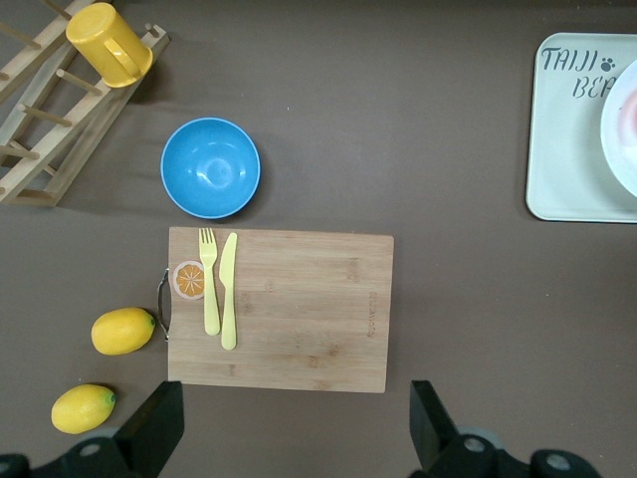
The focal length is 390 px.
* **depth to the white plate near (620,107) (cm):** 56
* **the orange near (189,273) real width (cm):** 4
